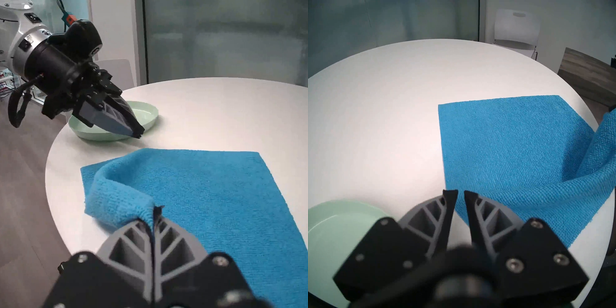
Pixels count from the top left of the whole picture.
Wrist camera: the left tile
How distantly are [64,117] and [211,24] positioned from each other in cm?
232.4

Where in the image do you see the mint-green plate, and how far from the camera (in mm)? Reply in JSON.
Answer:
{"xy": [143, 112], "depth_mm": 455}

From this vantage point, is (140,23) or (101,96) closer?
(101,96)

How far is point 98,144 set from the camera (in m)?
0.34

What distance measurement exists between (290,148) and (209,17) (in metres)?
0.90

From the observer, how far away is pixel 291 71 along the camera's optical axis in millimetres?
769

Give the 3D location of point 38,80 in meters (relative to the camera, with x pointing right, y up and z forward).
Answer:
(-0.145, 0.095, 0.233)

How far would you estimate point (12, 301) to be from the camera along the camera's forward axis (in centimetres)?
70.9

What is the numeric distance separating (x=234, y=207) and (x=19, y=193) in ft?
5.25

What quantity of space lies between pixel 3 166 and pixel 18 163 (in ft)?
0.49

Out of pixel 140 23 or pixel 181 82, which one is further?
pixel 140 23

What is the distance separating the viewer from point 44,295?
754 mm

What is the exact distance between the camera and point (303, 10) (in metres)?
0.62

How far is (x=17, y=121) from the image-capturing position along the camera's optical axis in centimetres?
24.5

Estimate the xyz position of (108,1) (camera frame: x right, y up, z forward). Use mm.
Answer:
(-300, 1025, 1221)

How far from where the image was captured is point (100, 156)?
309 millimetres

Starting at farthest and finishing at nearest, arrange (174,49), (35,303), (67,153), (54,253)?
(174,49), (54,253), (35,303), (67,153)

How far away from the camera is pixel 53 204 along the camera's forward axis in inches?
8.64
